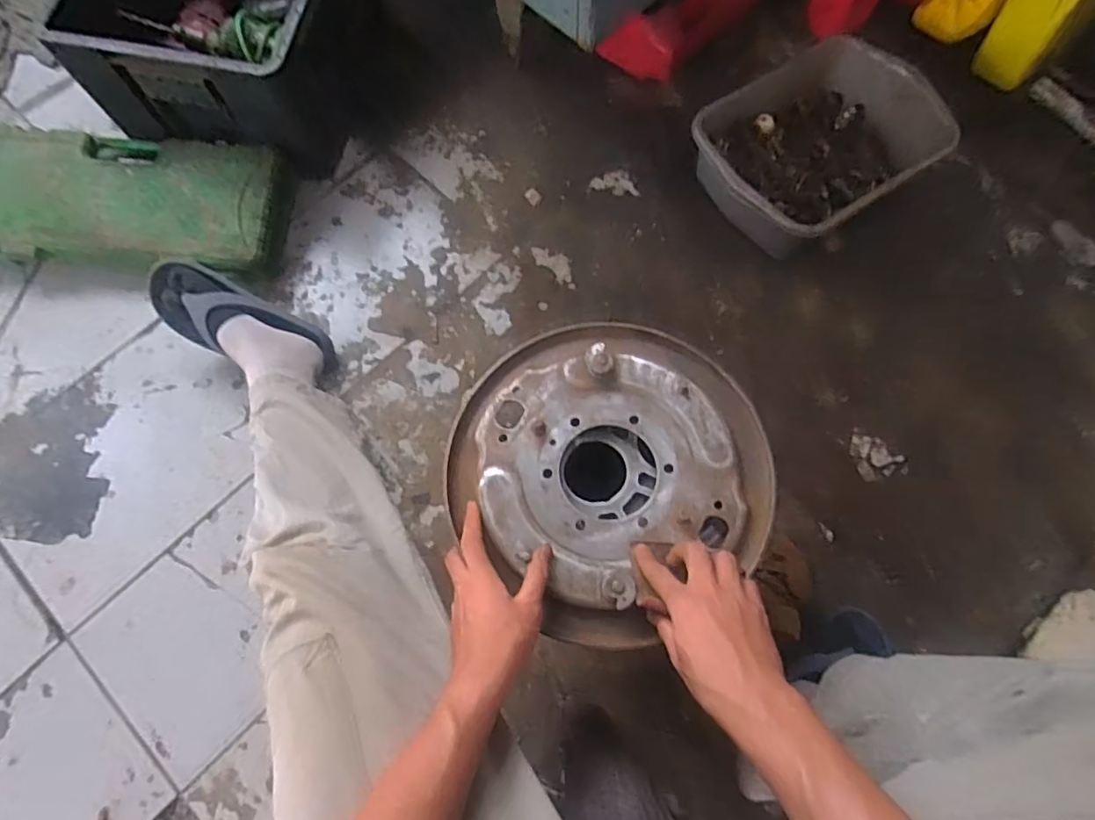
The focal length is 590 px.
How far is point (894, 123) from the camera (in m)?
0.839
